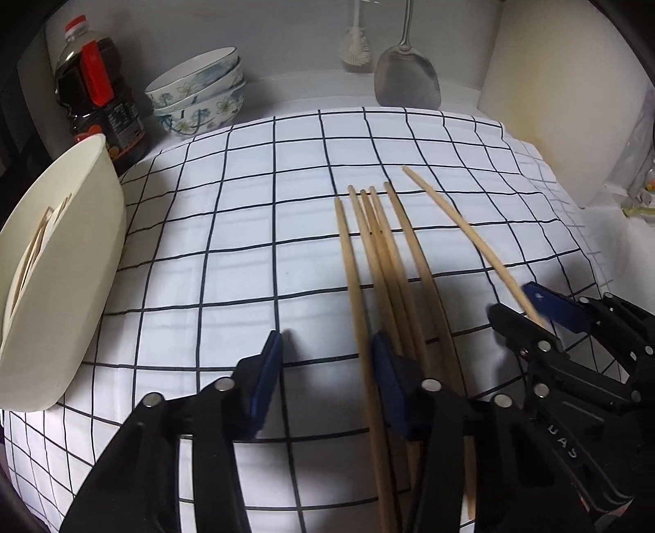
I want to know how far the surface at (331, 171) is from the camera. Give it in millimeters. 198 millimeters.
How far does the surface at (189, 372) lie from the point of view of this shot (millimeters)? I'd estimate 116 millimeters.
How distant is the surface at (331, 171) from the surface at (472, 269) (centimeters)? 13.4 centimeters
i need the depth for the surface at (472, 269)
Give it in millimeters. Maybe 150 millimeters.
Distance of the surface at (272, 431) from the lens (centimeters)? The surface at (272, 431) sits about 10.3 centimeters away.
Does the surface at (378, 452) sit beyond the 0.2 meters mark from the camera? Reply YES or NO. NO
